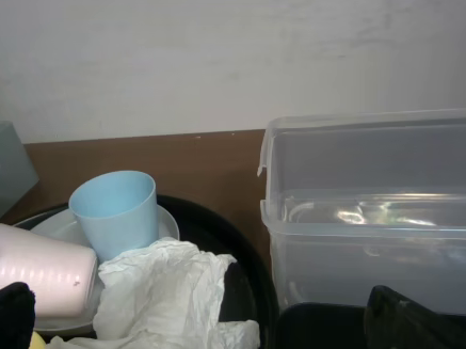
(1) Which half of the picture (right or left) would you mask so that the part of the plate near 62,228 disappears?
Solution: left
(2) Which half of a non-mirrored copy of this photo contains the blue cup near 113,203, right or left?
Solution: left
